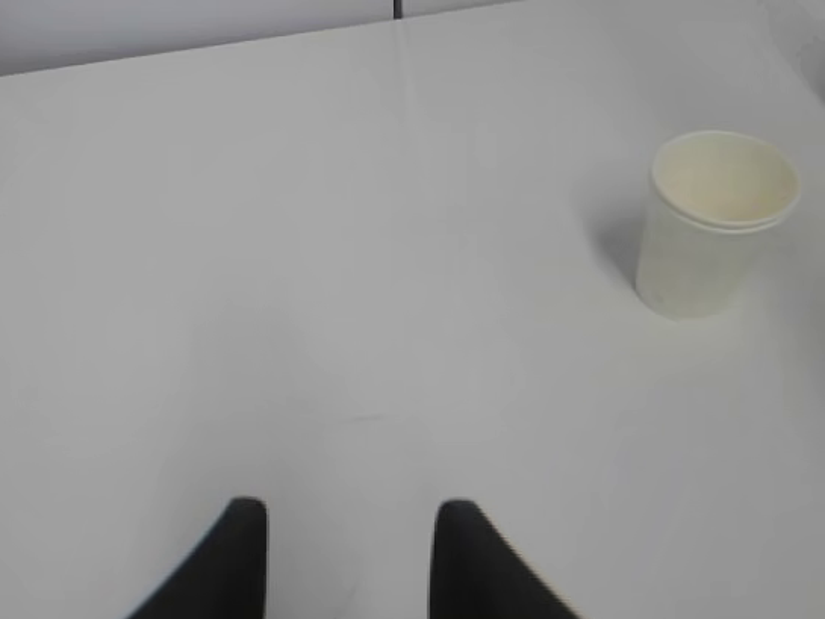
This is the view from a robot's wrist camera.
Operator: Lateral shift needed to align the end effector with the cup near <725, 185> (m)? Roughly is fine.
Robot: right: 0.21 m
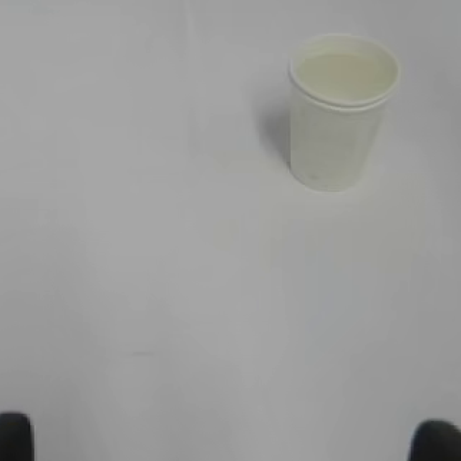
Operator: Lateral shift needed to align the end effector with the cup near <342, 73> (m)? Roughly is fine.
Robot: right: 0.08 m
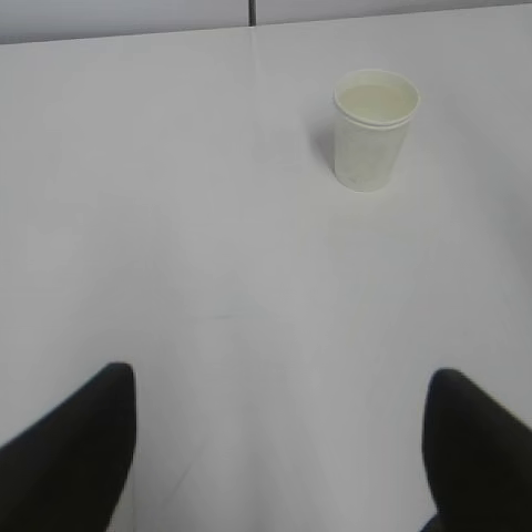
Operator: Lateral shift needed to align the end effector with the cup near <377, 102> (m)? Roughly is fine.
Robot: right: 0.08 m
